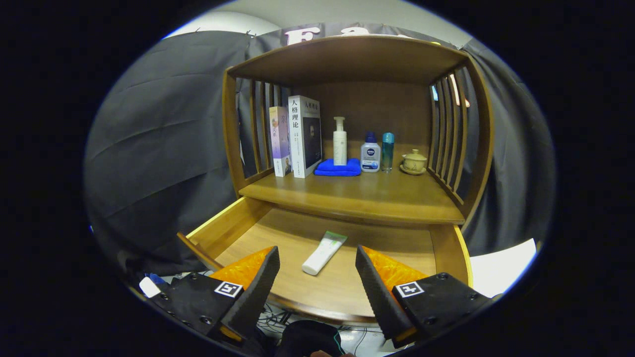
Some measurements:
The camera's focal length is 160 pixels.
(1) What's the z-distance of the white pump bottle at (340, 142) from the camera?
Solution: Roughly 0.489m
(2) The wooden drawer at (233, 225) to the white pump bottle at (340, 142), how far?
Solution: Roughly 0.411m
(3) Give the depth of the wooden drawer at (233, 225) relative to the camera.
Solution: Roughly 0.351m
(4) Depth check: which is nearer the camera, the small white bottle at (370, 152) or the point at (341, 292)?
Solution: The point at (341, 292)
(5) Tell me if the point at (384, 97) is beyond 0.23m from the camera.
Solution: Yep
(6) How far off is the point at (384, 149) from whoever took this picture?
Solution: Roughly 0.463m
